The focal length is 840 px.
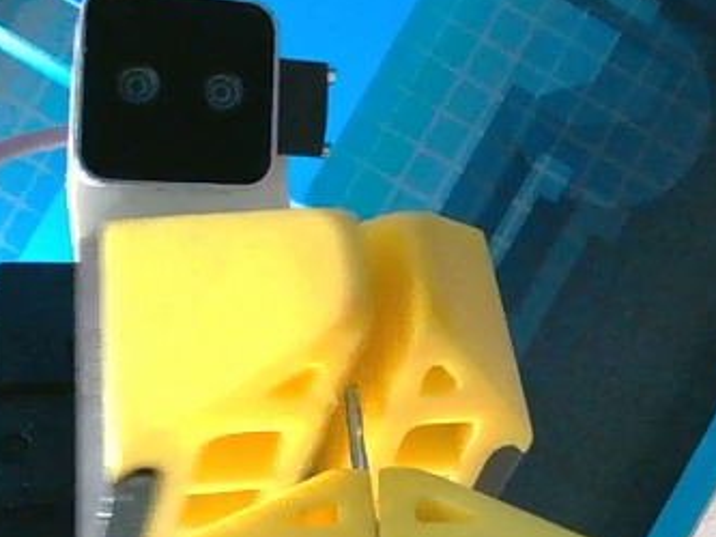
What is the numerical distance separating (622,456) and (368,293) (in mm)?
720

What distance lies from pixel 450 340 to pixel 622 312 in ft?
2.257

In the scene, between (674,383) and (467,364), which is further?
(674,383)

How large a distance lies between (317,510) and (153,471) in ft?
0.084

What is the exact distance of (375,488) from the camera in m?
0.087

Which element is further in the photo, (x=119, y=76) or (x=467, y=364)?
(x=119, y=76)

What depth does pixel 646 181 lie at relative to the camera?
29.37 inches

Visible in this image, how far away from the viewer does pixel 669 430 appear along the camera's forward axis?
75.7 centimetres

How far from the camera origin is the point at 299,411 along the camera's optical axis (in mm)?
101

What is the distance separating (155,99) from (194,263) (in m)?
0.087

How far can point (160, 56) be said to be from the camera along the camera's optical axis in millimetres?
178

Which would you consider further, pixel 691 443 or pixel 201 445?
pixel 691 443

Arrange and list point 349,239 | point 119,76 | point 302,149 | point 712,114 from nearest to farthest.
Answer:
point 349,239, point 119,76, point 302,149, point 712,114

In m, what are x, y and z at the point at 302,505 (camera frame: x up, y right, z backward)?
(-0.023, -0.005, -0.083)

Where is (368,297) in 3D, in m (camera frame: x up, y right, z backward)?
(-0.003, 0.001, -0.097)

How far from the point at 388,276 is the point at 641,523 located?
28.89 inches

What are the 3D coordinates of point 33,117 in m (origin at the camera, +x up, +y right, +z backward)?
(0.134, -0.286, -0.736)

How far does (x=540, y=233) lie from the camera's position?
749 mm

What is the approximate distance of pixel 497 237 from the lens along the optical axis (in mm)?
750

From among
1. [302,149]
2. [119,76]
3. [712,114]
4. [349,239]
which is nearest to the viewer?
[349,239]

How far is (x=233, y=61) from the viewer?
18.4 cm

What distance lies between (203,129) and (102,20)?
31 mm

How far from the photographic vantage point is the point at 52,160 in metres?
0.728
